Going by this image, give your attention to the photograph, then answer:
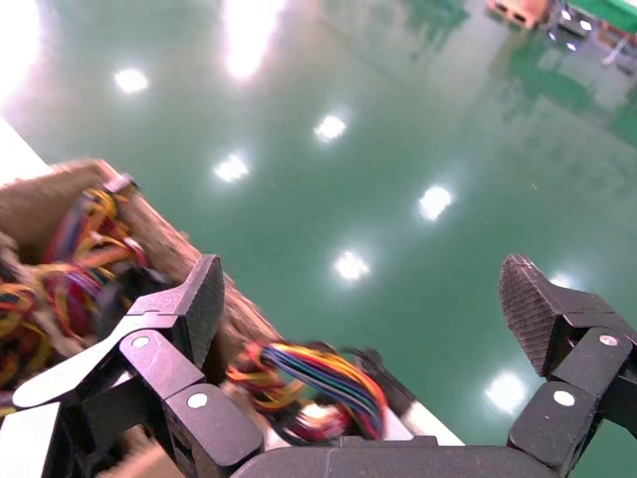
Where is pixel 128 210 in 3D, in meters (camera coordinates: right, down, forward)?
(-0.165, -0.025, 0.382)

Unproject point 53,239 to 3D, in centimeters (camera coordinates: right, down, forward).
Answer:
(-24.3, 0.1, 40.3)

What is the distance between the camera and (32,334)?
1.089ft

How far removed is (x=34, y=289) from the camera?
1.051ft

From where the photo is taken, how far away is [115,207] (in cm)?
38.3

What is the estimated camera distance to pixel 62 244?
0.36 m

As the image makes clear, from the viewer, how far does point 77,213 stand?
14.60 inches

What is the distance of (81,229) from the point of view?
14.54 inches

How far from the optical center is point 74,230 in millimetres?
367

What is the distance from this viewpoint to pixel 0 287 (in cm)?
31.3

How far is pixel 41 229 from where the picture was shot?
394 mm
